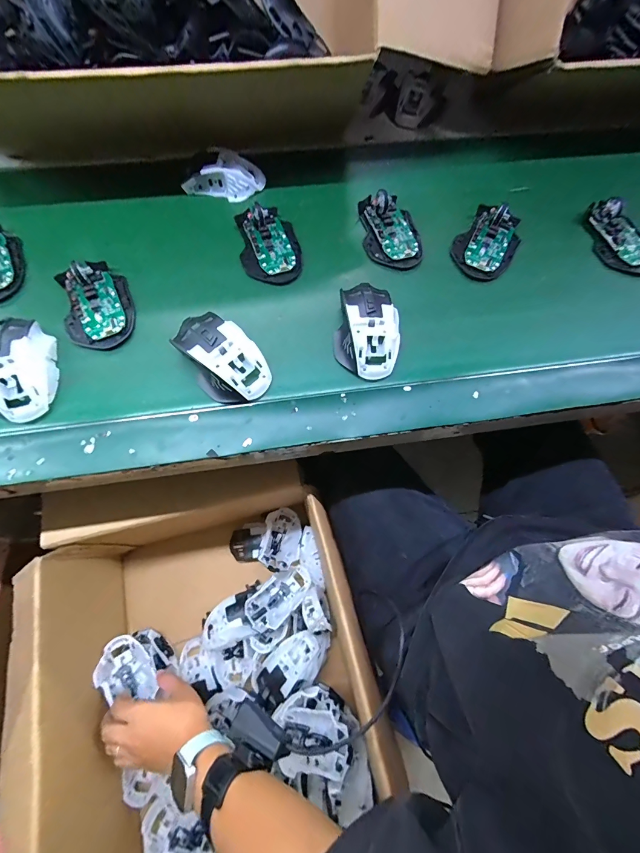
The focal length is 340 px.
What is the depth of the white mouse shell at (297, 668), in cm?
52.4
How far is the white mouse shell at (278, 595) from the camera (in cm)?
56.4
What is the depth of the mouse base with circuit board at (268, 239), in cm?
41.8
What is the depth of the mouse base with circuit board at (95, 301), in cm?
38.2
